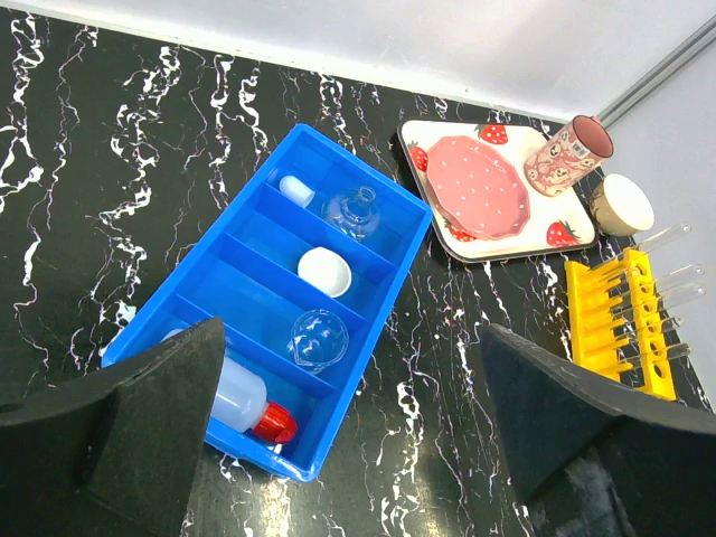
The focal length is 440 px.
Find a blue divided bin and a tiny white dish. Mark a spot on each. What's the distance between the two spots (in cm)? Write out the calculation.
Blue divided bin: at (237, 276), depth ≈ 49.2 cm
Tiny white dish: at (324, 269), depth ≈ 51.7 cm
Difference in the image plane ≈ 9.7 cm
Depth difference = 51.7 - 49.2 = 2.5 cm
Total distance = √(difference in the image plane² + depth difference²) = √(9.7² + 2.5²) = 10.0 cm
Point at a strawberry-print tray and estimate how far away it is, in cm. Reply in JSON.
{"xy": [557, 226], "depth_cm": 75.9}
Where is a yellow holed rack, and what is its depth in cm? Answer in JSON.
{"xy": [595, 344], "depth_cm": 64.1}
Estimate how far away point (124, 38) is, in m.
0.581
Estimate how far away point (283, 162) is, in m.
0.514
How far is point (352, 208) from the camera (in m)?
0.515
